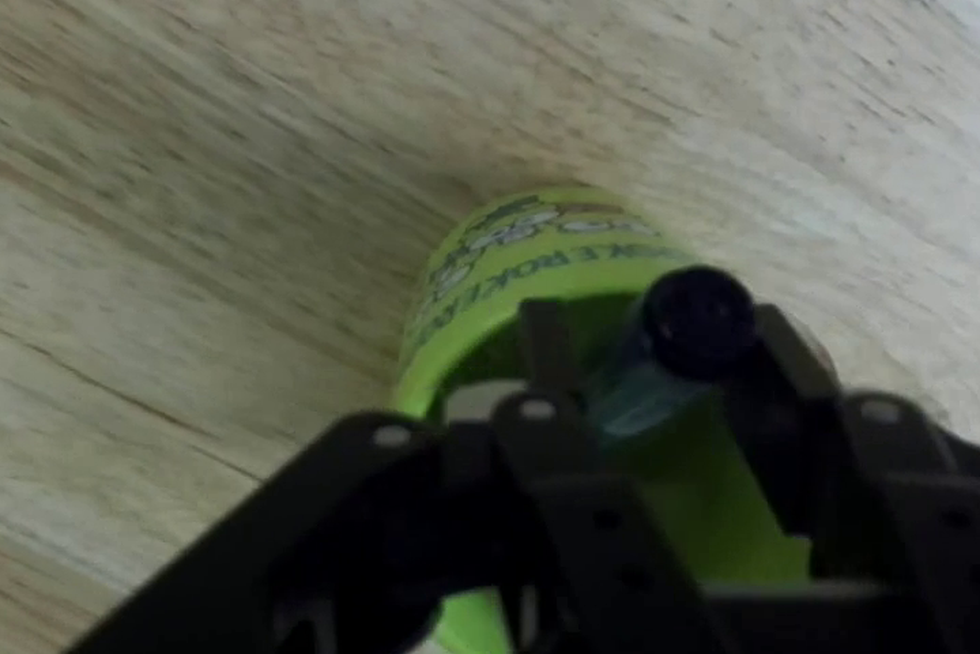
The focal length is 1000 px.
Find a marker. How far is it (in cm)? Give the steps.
Pixel: (698, 322)
Opposite edges: (631, 313), (701, 398)
Size in the image = √((701 - 631)² + (398 - 313)²) = 110 px
Real size ≈ 1.8 cm
Distance = focal length × real size / size in the image = 1000 × 1.8 / 110 = 16.4 cm
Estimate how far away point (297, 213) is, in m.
0.26
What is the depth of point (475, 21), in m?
0.25
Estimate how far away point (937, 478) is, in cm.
10.4
